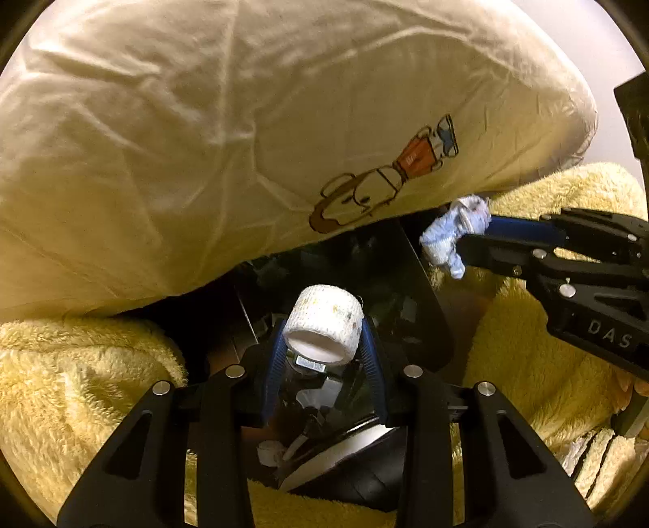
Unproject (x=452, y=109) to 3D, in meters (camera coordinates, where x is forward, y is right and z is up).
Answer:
(0.112, 0.074, 0.089)

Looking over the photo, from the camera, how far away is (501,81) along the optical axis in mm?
94

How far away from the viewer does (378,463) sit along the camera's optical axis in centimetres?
20.3

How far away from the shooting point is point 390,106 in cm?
9.8

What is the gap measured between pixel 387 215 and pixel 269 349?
6.95 inches

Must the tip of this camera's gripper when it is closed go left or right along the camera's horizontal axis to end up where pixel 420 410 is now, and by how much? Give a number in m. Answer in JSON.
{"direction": "right", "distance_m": 0.027}

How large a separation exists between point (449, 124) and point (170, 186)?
0.155 meters

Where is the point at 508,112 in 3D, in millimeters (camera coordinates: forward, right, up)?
(125, 139, 113)

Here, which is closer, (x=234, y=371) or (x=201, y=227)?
(x=234, y=371)

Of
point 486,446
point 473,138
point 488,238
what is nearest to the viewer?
point 486,446

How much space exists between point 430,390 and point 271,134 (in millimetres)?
107

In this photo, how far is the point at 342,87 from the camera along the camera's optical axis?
0.080 metres

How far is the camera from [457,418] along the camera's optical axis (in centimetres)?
6.0

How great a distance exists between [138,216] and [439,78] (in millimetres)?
153

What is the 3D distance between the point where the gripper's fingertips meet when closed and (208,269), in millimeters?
91

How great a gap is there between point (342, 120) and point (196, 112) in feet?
0.200

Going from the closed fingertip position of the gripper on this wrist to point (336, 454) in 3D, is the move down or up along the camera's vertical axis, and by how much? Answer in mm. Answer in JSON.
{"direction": "down", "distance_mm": 191}

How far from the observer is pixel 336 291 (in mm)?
110

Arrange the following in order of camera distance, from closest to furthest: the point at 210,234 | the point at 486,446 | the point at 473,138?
the point at 486,446 < the point at 210,234 < the point at 473,138

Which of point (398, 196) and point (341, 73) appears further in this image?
point (398, 196)

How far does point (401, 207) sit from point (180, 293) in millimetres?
205

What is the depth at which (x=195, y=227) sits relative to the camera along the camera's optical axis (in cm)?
11.3

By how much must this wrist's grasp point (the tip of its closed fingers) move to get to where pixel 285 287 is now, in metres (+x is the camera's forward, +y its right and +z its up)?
(0.103, -0.037, 0.010)

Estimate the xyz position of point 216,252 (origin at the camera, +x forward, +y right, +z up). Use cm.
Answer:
(14.6, -6.8, 0.6)

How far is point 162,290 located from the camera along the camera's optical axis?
0.151 m

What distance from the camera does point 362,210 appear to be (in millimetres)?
190
